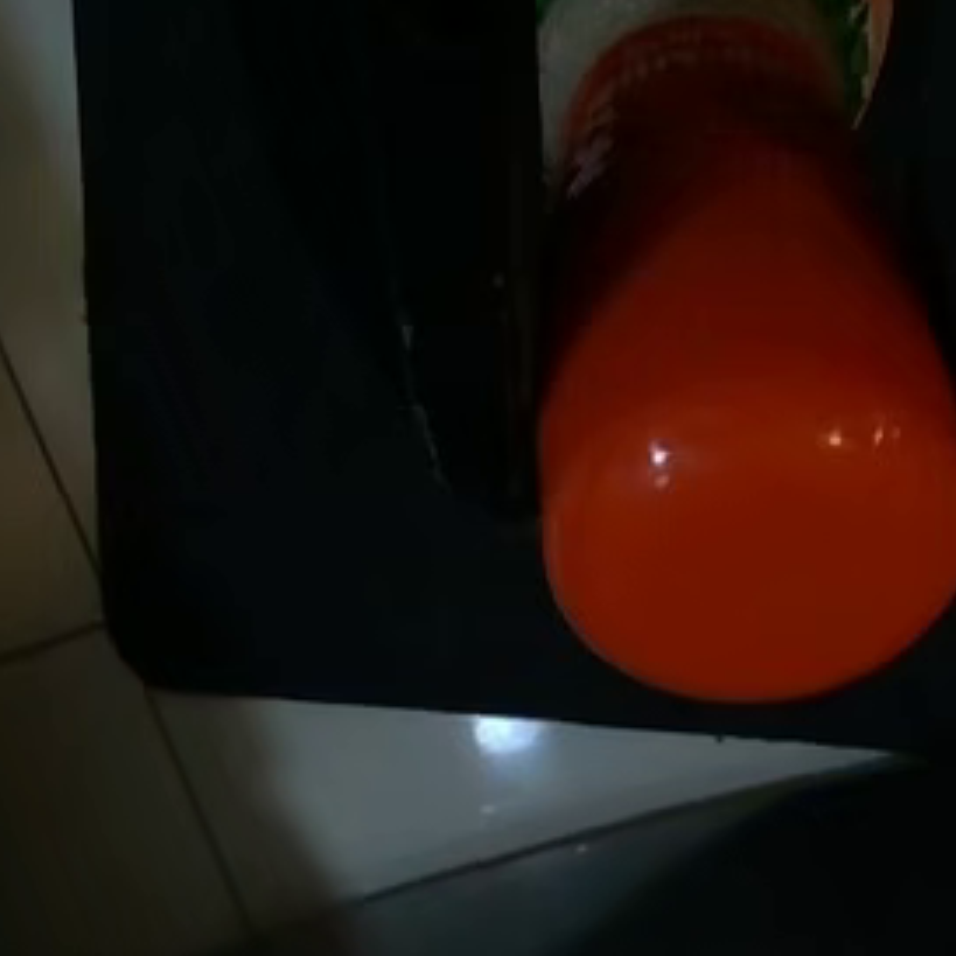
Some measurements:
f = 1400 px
Can you estimate how wide the orange cap at [751, 435] actually is, in cm? Just the number. Answer: 2.1
